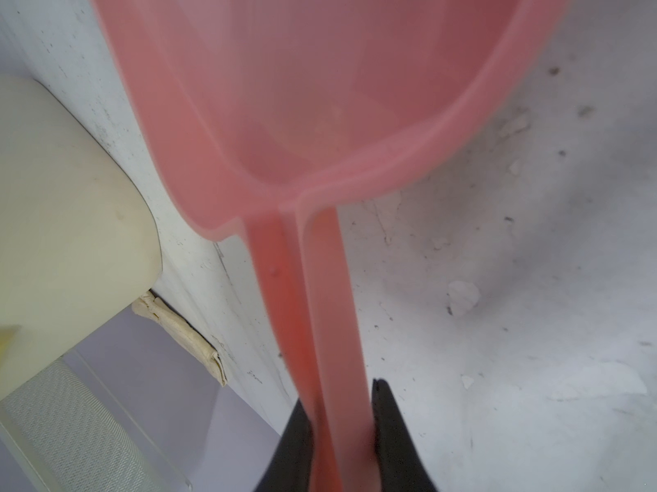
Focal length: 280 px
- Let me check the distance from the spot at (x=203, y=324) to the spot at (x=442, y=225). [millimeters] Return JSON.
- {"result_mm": 355}
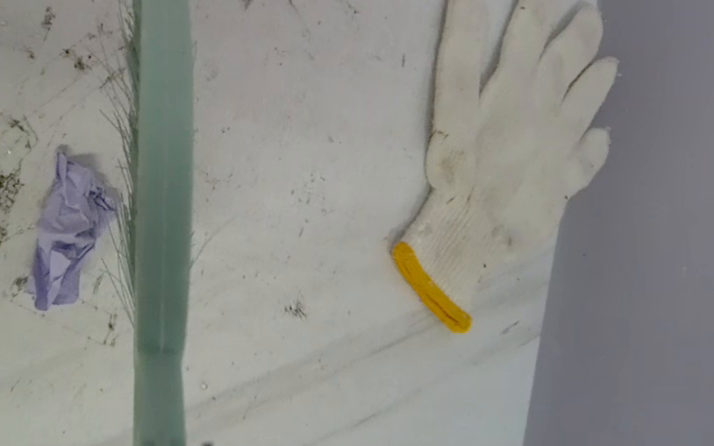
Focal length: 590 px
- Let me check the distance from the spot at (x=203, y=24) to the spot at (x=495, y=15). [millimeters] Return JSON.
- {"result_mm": 194}
